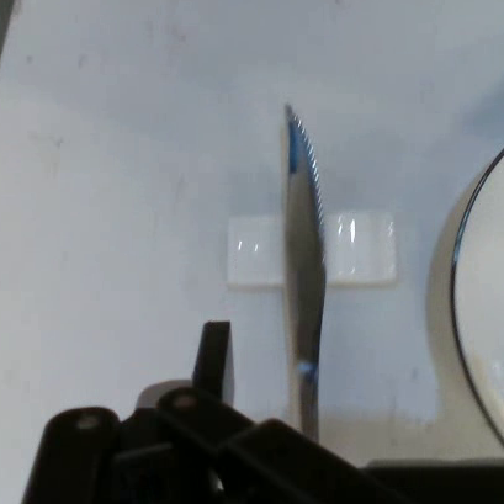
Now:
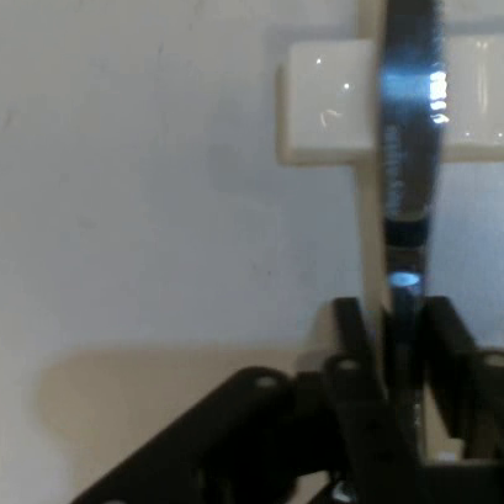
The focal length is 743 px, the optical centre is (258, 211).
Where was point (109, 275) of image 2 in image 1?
[123, 363]
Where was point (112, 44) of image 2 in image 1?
[128, 212]
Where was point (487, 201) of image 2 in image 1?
[362, 315]
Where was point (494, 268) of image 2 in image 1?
[366, 360]
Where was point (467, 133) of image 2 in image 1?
[336, 274]
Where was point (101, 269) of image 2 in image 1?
[118, 359]
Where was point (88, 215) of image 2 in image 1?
[111, 324]
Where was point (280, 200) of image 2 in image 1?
[231, 314]
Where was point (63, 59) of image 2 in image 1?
[97, 222]
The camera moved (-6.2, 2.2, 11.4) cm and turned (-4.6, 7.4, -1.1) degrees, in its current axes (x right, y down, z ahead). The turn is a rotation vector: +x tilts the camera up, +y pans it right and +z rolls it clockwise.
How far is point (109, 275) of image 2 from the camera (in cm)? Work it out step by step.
In image 1: (123, 363)
Lens distortion: small
With the camera's turn undone = (123, 363) rotated by (4.6, -7.4, 1.1) degrees = (21, 302)
Parallax in x = 21 - 109 = -88 px
Pixels from centre = 21 - 258 = -237 px
Depth = (focal length * move right - pixels from centre * move ahead) / parallax = (743 * (-6.2) - (-237) * 11.4) / (-88) = (-4606.6 - (-2701.8)) / (-88) = -1904.8 / (-88) = 21.6 cm
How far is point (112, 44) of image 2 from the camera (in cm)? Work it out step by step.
In image 1: (128, 212)
Lens distortion: small
With the camera's turn undone = (128, 212) rotated by (4.6, -7.4, 1.1) degrees = (26, 148)
Parallax in y = 148 - 44 = 104 px
Pixels from centre = 148 - 211 = -63 px
Depth = (focal length * move down - pixels from centre * move ahead) / parallax = (743 * 2.2 - (-63) * 11.4) / 104 = (1634.6 - (-718.2)) / 104 = 2352.8 / 104 = 22.6 cm
